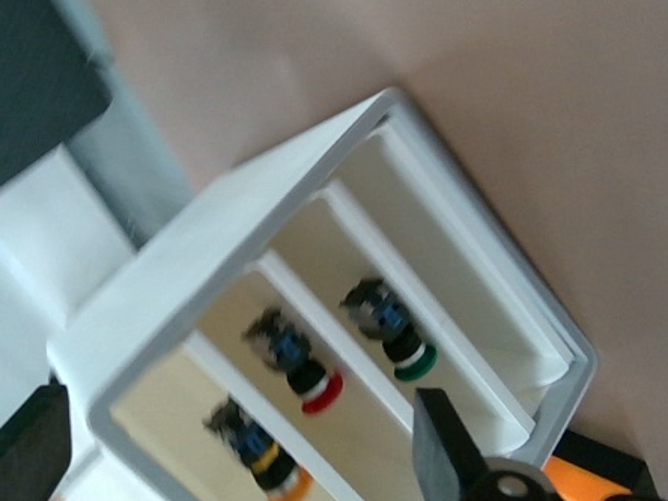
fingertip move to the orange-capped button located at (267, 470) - Right by 3 mm / down by 131 mm / forward by 200 mm.
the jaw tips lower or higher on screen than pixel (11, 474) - Higher.
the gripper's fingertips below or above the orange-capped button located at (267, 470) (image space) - Above.
